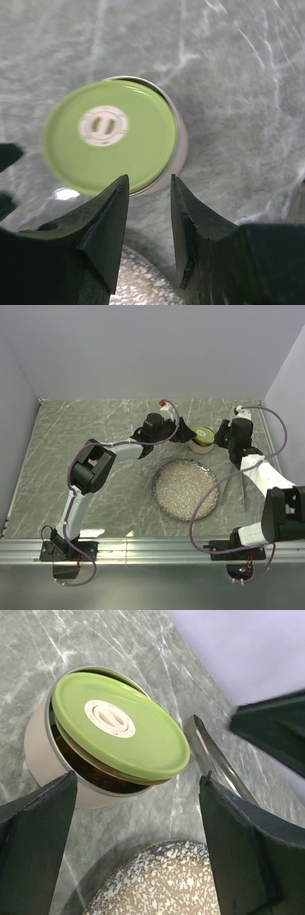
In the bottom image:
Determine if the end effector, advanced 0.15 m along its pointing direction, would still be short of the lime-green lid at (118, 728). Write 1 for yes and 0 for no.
0
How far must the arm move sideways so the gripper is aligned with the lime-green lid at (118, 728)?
left 18 mm
